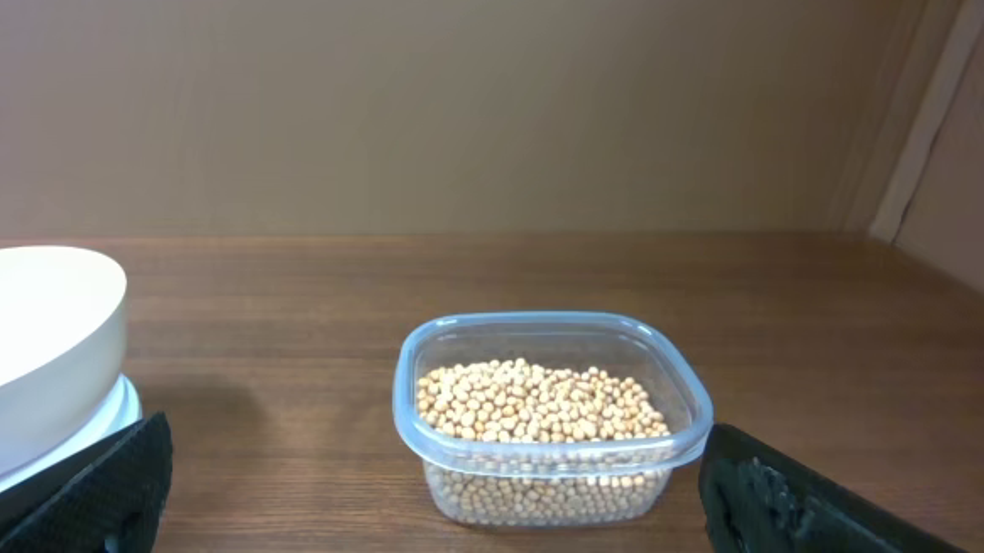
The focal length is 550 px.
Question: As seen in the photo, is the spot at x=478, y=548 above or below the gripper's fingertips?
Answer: below

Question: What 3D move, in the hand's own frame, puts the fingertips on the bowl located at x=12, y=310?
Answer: 0.280 m left / 0.114 m down / 0.233 m forward

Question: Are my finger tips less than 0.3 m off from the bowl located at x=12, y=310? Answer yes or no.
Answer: no

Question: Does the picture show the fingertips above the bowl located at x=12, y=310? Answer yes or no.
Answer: no

